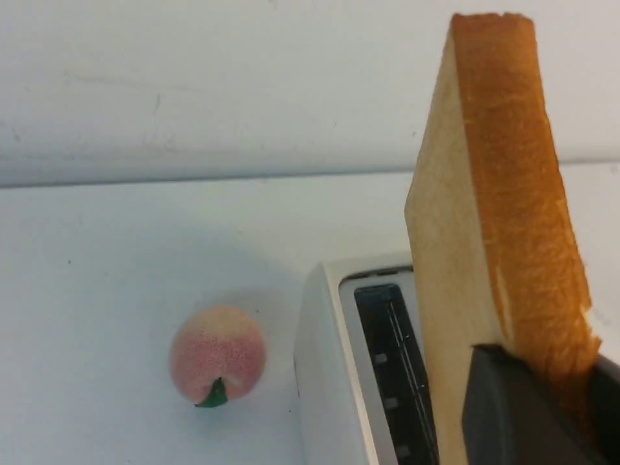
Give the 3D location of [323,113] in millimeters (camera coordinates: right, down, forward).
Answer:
(13, -120, 587)

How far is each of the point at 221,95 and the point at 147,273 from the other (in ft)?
0.593

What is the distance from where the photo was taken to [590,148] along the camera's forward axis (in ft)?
2.296

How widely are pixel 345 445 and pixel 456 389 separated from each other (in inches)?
6.96

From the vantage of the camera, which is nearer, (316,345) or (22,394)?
(316,345)

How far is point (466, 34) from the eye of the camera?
124 millimetres

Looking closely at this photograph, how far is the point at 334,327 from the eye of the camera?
336 millimetres

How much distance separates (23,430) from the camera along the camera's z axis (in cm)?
44.4

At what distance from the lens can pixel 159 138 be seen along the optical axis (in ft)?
1.907

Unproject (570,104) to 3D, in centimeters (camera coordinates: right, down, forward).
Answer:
(28.0, -13.7, 63.3)

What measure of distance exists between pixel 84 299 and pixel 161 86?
0.664 ft

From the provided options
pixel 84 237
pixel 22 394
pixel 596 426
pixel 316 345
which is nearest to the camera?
pixel 596 426

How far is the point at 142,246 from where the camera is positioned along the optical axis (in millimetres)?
559

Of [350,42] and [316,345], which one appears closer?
[316,345]

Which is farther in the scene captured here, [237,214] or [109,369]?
[237,214]

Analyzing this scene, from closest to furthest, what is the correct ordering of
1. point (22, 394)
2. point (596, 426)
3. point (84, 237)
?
point (596, 426)
point (22, 394)
point (84, 237)

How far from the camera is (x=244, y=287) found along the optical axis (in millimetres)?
544

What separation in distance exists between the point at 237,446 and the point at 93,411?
11.7cm

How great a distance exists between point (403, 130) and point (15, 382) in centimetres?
43.6

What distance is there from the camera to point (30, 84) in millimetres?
506

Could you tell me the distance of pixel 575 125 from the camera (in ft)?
2.173

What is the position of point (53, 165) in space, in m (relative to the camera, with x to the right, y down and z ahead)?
(-0.258, -0.068, 0.588)

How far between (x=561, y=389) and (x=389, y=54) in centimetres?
47.9
